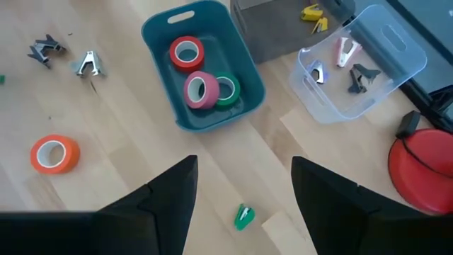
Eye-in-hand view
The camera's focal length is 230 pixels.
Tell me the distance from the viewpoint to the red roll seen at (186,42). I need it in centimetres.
41.4 centimetres
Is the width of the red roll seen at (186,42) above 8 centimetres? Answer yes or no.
no
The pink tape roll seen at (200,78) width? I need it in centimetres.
6.1 centimetres
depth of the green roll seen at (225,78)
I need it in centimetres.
40.5 centimetres
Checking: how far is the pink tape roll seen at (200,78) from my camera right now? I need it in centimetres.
38.1 centimetres
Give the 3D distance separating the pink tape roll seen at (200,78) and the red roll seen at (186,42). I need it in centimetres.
8.4 centimetres
